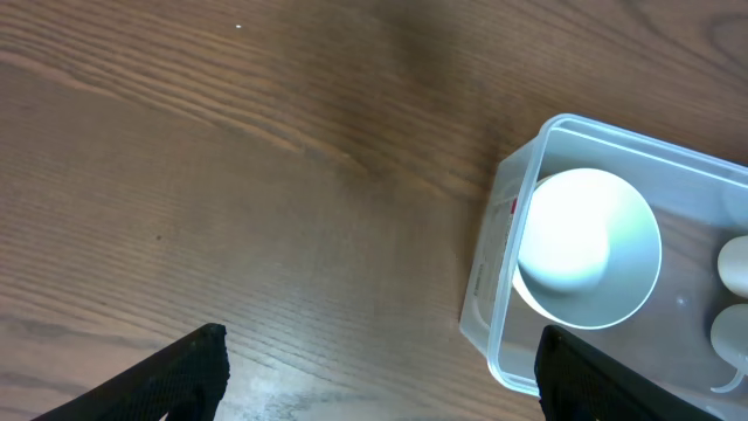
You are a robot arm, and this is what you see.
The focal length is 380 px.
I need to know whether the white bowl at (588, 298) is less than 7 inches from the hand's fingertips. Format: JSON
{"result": false}
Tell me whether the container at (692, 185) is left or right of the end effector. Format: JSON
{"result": "right"}
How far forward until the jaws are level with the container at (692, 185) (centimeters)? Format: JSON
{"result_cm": 20.7}
